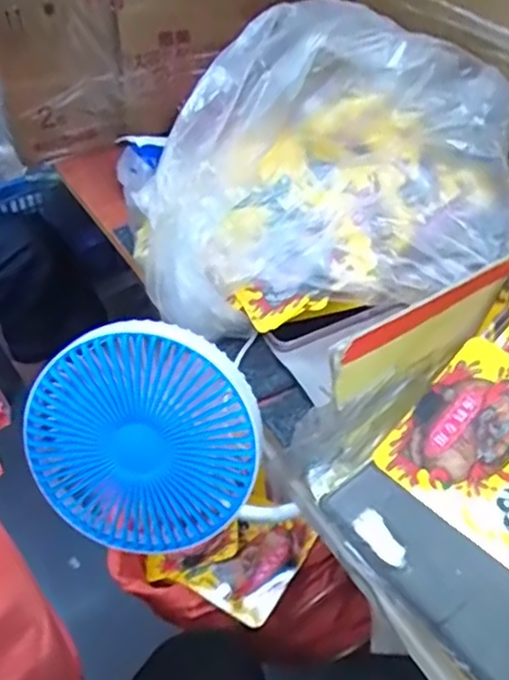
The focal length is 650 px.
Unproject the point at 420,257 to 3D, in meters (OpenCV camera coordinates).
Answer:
(0.140, -0.070, 0.549)

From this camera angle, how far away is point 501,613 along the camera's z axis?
38.4cm

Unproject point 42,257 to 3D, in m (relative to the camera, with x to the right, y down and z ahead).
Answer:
(-0.331, -0.130, 1.017)

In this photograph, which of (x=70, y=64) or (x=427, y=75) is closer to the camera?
(x=427, y=75)

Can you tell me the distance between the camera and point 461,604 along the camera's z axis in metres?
0.389

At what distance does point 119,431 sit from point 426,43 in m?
0.423

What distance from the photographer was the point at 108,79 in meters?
0.816

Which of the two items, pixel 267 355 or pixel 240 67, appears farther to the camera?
pixel 267 355

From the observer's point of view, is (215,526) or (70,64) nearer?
(215,526)

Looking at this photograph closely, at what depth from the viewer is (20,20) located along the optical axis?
76.3cm

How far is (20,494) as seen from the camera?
1.100 m

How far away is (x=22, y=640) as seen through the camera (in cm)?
46.8

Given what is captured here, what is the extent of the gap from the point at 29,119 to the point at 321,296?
19.79 inches

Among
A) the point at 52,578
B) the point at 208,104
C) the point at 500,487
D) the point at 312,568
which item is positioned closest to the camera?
the point at 500,487

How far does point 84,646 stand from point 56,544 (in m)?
0.176

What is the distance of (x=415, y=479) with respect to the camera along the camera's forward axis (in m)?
0.449

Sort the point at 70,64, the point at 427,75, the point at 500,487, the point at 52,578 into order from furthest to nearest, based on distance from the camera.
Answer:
the point at 52,578
the point at 70,64
the point at 427,75
the point at 500,487

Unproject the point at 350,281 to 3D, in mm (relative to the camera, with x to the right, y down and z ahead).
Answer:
(81, -49, 552)

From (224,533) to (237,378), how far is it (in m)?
0.286

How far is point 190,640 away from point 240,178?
1.376 feet

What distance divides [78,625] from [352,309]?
2.789ft

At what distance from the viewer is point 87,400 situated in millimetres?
473

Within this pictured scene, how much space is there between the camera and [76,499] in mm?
472
